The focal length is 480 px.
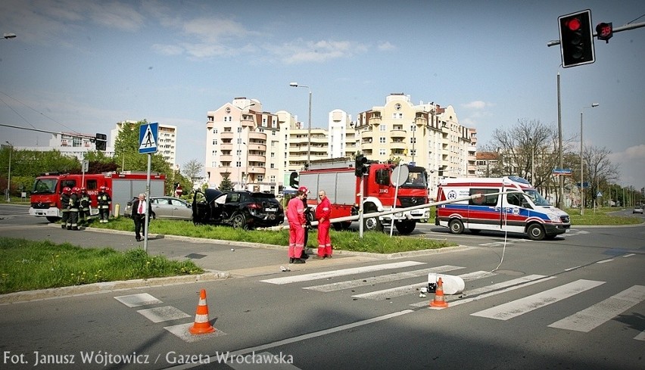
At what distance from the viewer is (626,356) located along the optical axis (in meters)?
5.18

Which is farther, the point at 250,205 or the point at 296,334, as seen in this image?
the point at 250,205

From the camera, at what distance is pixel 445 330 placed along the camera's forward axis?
241 inches

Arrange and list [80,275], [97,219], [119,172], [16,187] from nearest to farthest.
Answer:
1. [80,275]
2. [97,219]
3. [119,172]
4. [16,187]

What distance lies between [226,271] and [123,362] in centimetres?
604

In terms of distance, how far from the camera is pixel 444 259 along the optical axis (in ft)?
43.8

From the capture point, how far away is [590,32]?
379 inches

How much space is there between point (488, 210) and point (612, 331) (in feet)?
53.8

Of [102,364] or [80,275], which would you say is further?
[80,275]

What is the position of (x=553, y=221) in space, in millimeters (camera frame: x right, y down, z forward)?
(9866, 1555, 20391)

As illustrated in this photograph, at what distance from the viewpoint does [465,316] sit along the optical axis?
270 inches

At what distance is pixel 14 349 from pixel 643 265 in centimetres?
1444

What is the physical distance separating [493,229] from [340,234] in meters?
9.36

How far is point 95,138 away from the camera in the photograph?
102ft

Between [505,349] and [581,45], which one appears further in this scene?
[581,45]

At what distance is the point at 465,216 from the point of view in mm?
22984

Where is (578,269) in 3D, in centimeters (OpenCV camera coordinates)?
(639, 211, 1188)

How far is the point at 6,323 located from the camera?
245 inches

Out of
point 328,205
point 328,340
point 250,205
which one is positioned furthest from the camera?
point 250,205

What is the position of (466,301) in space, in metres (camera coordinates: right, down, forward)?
(2.39, 1.93, 7.88)

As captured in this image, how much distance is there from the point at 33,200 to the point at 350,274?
2227 cm

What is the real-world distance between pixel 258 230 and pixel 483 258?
885 centimetres

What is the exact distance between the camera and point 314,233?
18125 millimetres
